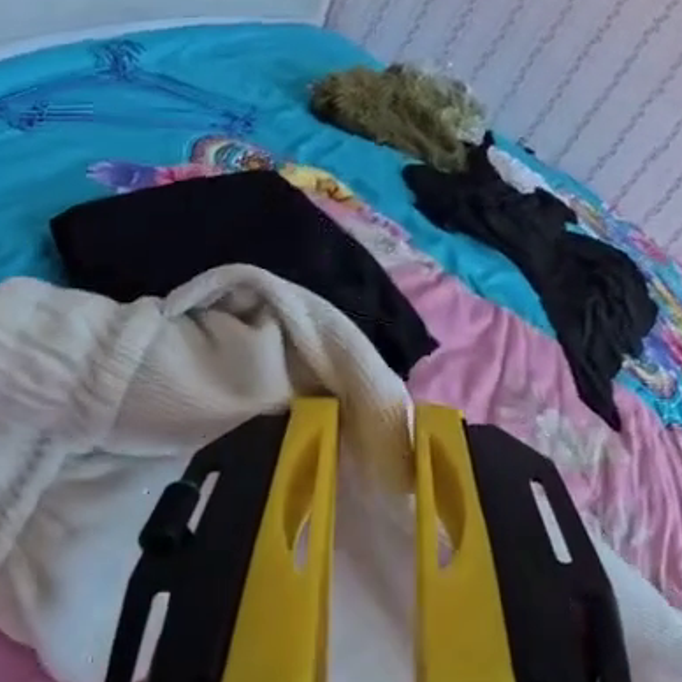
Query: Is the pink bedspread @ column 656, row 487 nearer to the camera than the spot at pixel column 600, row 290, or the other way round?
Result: pink bedspread @ column 656, row 487
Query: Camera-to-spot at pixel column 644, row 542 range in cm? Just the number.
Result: 61.3
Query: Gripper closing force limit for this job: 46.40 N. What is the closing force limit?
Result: The gripper closing force limit is 46.40 N.
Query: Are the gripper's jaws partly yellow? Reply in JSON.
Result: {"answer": "yes"}
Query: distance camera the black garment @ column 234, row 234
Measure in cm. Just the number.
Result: 59.8
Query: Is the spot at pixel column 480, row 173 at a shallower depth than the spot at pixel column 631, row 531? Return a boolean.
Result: False
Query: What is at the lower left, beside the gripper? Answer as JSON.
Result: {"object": "white ribbed cloth or garment"}
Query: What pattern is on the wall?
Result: The wall has a striped pattern of repeated lines.
